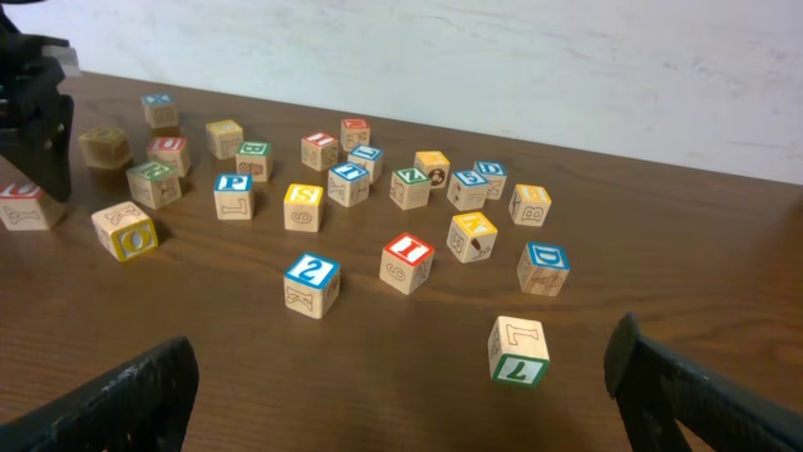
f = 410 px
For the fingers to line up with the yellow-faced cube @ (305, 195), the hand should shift 82 mm to the left.
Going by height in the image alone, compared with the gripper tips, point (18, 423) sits lower.
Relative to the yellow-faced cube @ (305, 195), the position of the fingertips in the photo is lower.
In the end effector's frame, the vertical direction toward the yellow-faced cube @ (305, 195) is down.
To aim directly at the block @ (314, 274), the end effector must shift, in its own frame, down.
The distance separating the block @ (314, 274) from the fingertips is 192 mm.
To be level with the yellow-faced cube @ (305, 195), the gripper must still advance 260 mm.
